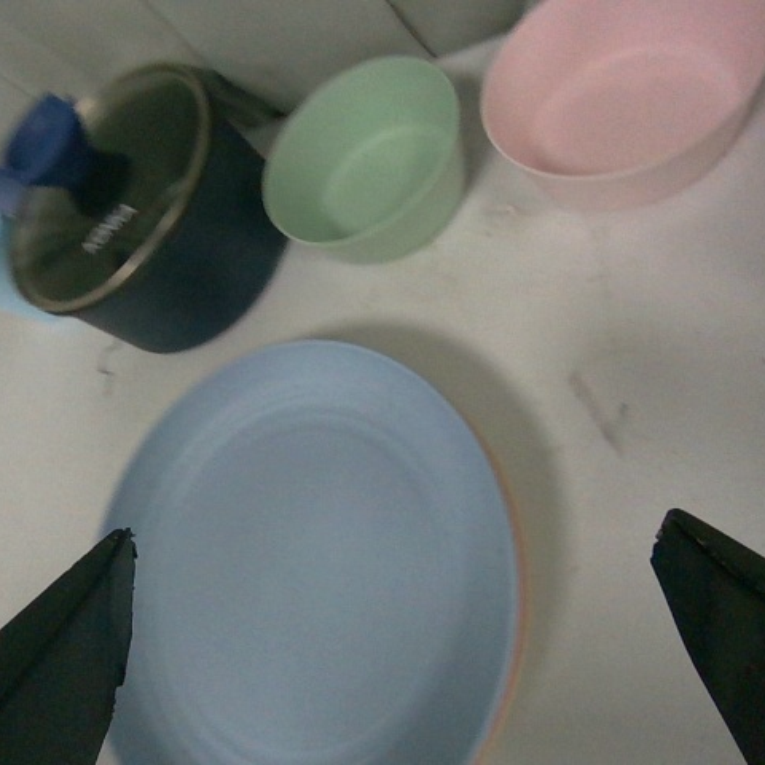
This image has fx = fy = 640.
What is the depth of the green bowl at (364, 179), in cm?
36.8
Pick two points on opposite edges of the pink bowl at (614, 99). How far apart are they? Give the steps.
Actual size ~ 11.1 cm
Opposite edges: (482, 105), (749, 105)
Size in the image = 749 - 482 = 267 px
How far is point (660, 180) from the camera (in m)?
0.269
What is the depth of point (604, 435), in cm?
27.1
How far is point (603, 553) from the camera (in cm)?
25.7
